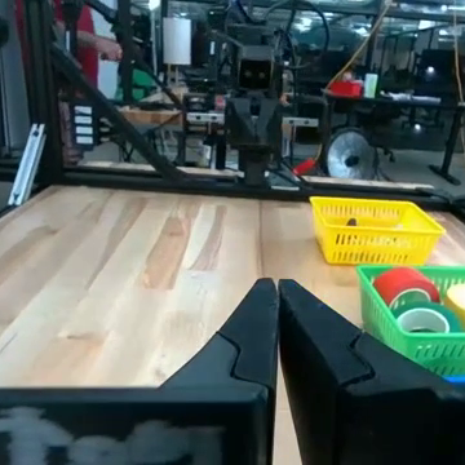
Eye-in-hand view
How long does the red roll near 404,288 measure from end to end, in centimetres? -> Maybe 5.0 cm.
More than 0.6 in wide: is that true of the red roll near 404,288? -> yep
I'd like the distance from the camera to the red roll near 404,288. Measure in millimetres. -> 374 mm, roughly.
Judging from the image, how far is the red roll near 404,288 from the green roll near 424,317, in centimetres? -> My estimate is 2.9 cm.
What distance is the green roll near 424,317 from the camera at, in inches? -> It's about 14.4 in away.
